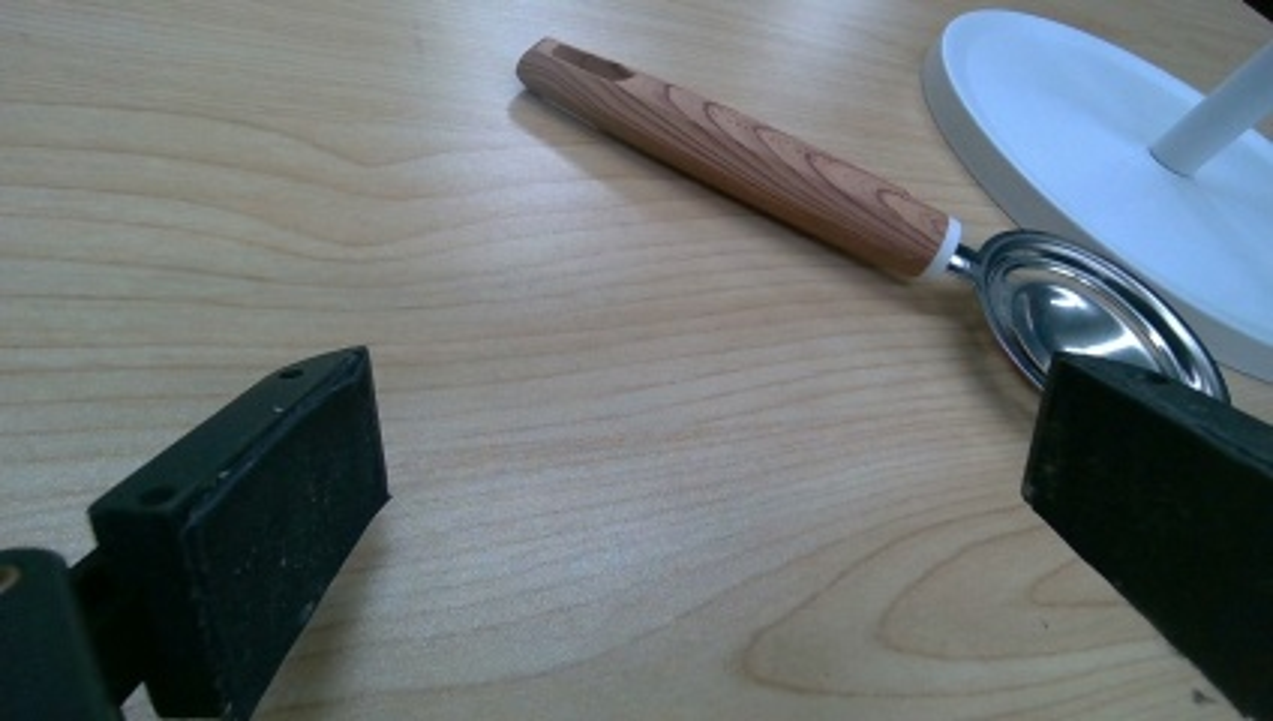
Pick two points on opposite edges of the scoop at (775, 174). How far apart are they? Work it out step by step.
Real span ≈ 20.4 cm
Opposite edges: (529, 51), (1227, 400)
Span in the image = √((1227 − 529)² + (400 − 51)²) = 780 px
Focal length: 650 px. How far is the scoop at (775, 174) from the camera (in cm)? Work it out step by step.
Distance = focal length × real span / span in the image = 650 × 20.4 / 780 = 17.0 cm
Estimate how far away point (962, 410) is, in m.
0.16
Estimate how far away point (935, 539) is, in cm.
13.2
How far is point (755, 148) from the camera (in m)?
0.16
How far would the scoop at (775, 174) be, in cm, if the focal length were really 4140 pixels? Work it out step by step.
Distance = focal length × real span / span in the image = 4140 × 20.4 / 780 = 108.3 cm
